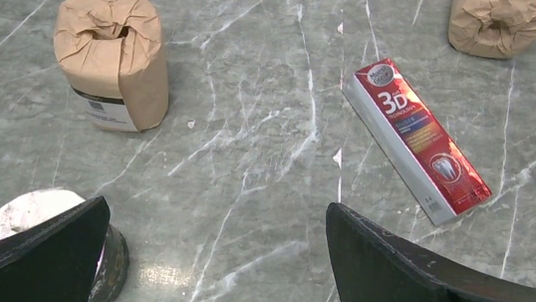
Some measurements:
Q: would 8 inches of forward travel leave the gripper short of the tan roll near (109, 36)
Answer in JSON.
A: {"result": true}
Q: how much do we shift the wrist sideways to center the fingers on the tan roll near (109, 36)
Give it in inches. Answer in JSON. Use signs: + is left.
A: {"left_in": 4.5}
